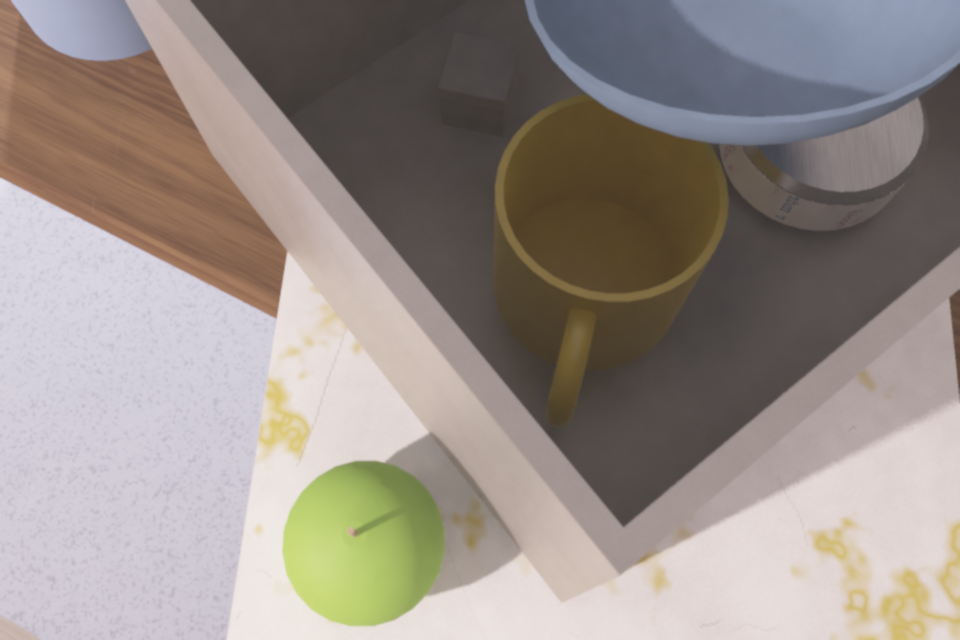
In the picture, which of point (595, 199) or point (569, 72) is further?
point (595, 199)

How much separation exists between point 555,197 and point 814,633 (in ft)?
0.693

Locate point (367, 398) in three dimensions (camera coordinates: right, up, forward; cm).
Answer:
(-4.9, -3.4, 39.6)

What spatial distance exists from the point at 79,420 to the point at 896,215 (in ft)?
3.945

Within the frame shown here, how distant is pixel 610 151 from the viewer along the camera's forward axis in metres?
0.377

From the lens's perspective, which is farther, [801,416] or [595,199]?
[595,199]

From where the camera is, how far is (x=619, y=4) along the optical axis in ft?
1.208

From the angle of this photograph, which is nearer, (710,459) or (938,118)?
(710,459)

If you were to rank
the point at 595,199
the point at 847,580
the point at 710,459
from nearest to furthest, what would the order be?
the point at 710,459 → the point at 847,580 → the point at 595,199

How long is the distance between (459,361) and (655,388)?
18.9cm

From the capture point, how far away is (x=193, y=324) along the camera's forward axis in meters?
1.369

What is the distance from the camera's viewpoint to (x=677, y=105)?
1.102 ft

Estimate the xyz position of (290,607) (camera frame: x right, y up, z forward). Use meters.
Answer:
(-0.076, -0.116, 0.368)

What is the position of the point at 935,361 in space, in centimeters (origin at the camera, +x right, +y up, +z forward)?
(20.0, -1.8, 40.0)

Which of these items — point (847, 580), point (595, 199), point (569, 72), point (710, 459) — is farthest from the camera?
point (595, 199)

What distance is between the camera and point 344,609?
32.4cm

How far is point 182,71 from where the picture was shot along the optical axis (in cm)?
31.8

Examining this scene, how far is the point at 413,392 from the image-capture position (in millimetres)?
339

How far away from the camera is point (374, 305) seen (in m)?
0.275

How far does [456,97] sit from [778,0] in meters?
0.141

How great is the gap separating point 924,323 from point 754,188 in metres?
0.096

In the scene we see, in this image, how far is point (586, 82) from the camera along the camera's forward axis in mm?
299

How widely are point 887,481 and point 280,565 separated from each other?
25.5 centimetres
